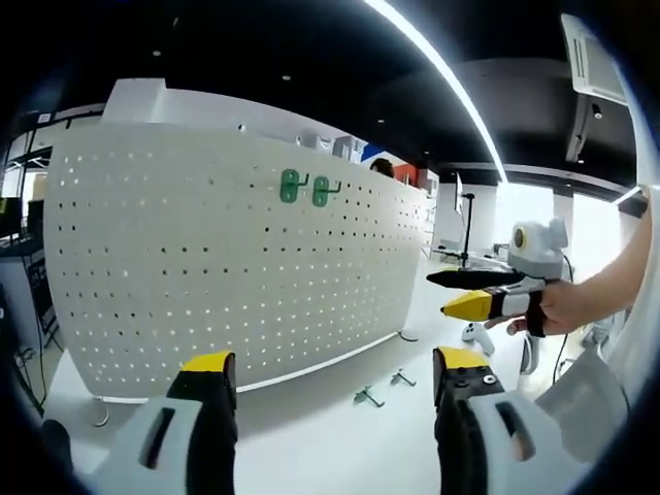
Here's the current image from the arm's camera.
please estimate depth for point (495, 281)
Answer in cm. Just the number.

23.1

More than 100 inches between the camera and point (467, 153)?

yes

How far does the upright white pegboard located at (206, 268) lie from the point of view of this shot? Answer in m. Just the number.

0.226

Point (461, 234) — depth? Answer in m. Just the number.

4.455

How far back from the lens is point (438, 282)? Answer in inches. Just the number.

11.0

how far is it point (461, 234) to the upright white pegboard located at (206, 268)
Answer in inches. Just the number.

208.3

